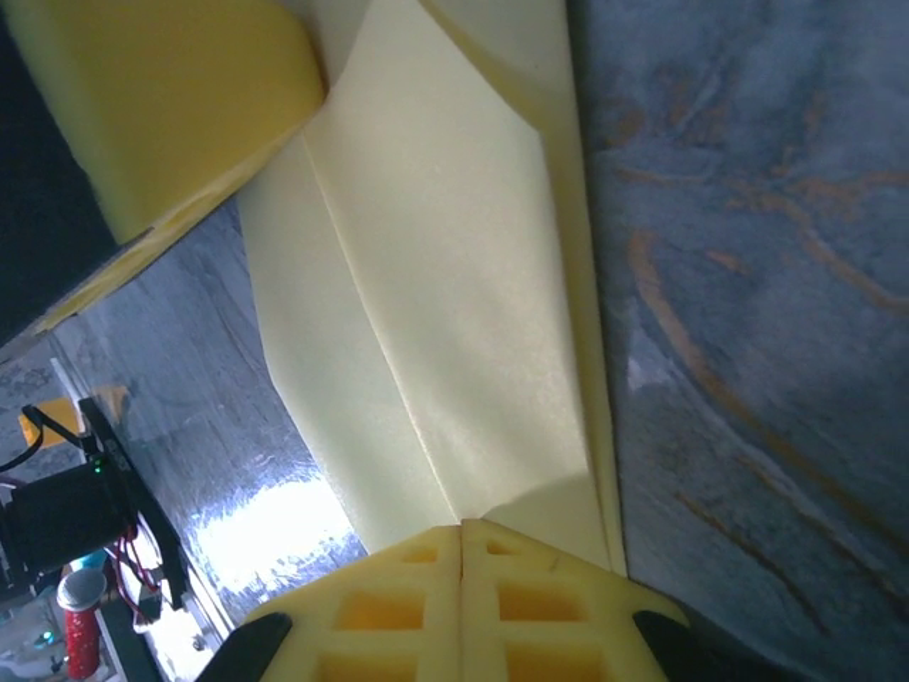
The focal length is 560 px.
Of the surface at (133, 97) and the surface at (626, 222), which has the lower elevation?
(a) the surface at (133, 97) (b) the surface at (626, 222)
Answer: (b) the surface at (626, 222)
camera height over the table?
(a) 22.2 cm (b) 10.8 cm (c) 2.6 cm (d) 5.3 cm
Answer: (d) 5.3 cm
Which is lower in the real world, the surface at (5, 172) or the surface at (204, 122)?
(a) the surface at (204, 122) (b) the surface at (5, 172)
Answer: (a) the surface at (204, 122)
